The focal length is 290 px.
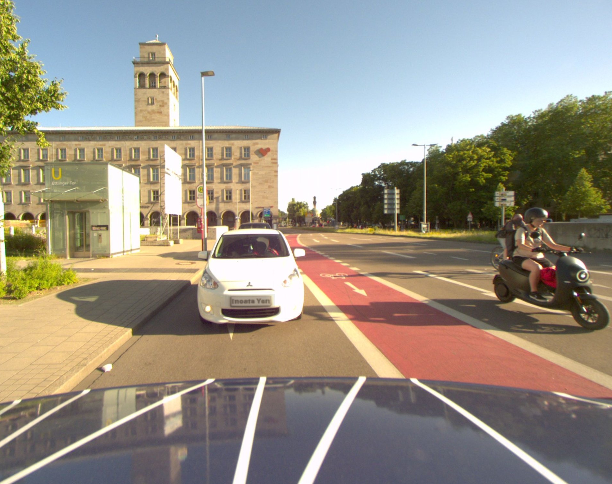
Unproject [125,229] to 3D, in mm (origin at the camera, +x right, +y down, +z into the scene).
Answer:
(-8980, -608, 13378)

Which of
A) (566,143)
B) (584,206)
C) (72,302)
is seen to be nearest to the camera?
(72,302)

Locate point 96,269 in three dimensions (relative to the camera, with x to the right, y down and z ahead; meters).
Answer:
(-7.51, 0.98, 9.56)

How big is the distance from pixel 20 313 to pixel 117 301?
161cm

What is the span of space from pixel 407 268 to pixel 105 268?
10.6 meters

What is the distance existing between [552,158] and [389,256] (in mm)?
62367

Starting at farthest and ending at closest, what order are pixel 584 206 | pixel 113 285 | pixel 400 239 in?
1. pixel 584 206
2. pixel 400 239
3. pixel 113 285

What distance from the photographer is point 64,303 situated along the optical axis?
17.8 ft

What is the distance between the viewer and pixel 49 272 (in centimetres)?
648

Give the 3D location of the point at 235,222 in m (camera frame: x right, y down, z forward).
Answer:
(-15.02, -3.99, 59.46)

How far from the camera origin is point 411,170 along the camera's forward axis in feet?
253

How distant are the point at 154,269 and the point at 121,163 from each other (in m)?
54.0

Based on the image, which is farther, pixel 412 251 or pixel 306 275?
pixel 412 251

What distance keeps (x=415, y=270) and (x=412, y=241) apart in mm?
13783

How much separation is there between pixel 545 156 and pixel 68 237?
2875 inches

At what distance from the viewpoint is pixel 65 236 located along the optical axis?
451 inches

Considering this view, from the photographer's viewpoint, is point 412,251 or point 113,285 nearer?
point 113,285

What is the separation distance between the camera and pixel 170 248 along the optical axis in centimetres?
1852

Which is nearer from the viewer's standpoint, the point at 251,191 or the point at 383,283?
the point at 383,283

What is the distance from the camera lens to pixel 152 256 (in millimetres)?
13569

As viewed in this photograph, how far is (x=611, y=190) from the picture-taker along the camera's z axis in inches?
2322

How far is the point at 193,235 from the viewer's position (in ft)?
92.7

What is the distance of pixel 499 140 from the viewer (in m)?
73.9
